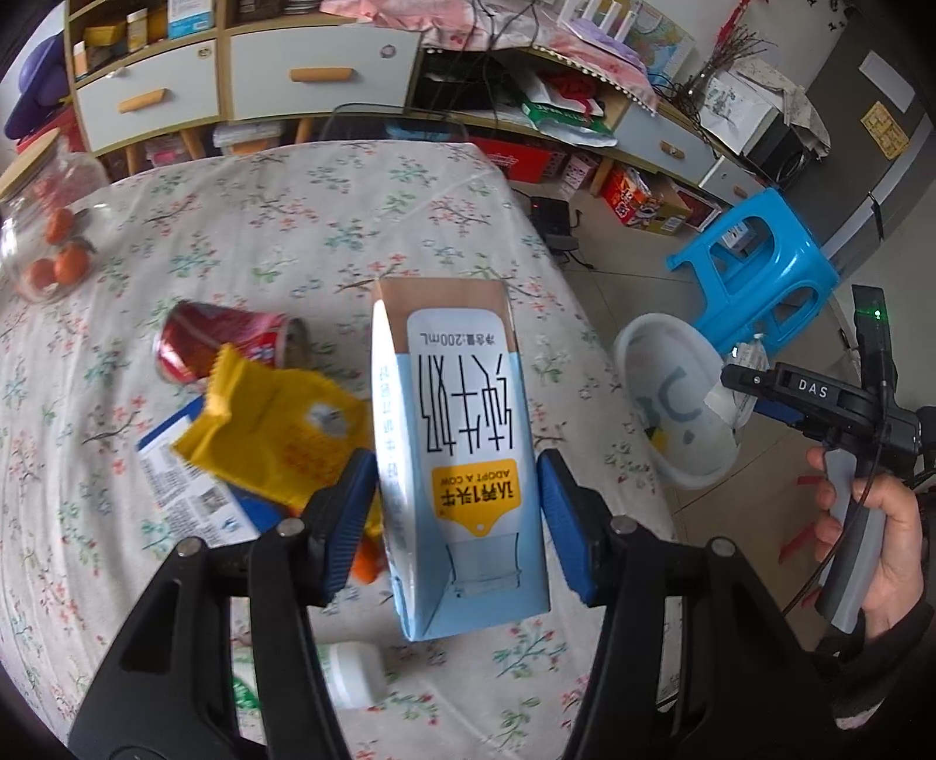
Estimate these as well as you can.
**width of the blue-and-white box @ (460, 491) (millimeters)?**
I'd estimate 48 mm.

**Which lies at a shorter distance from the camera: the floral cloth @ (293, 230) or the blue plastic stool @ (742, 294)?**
The floral cloth is nearer the lens.

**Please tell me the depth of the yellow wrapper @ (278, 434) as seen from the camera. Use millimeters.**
Maybe 143 mm.

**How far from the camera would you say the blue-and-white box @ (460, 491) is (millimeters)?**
Depth: 99 mm.

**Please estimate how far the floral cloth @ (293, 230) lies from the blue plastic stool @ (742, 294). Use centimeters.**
Straight line: 97.9 cm.

